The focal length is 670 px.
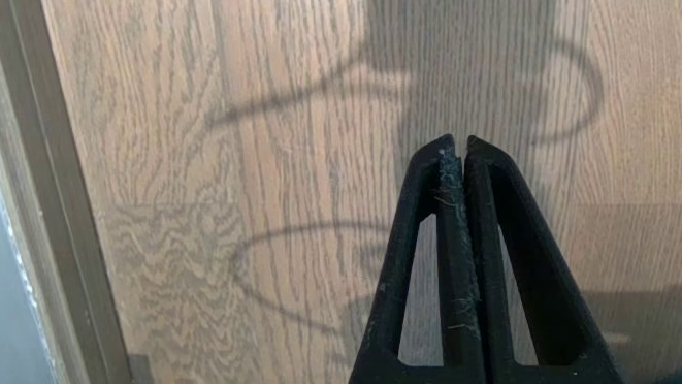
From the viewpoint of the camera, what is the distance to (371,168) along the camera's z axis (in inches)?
19.94

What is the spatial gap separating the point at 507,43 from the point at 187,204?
0.267m

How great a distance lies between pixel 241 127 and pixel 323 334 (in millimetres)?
191

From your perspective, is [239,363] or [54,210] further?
[239,363]

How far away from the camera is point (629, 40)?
1.472 feet

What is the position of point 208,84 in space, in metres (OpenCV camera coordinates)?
(-0.093, -0.076, 0.490)

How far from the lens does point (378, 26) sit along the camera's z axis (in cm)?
46.2

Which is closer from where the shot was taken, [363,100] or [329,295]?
[363,100]

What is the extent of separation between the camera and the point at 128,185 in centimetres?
52.9

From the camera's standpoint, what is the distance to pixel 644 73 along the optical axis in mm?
456

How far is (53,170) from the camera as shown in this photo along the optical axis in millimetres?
489

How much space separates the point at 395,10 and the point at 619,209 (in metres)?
0.226

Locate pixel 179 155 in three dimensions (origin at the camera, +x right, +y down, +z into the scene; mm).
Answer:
(-120, -27, 516)

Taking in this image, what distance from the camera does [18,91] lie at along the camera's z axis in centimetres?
44.9

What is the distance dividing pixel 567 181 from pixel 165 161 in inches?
11.84

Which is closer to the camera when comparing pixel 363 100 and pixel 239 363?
pixel 363 100

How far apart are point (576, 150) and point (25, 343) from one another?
41.3 cm

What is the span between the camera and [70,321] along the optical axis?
0.514 metres

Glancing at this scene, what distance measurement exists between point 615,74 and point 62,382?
46.1 centimetres

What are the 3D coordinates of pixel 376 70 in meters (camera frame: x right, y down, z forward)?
(0.024, -0.084, 0.474)

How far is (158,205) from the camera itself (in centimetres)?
53.5
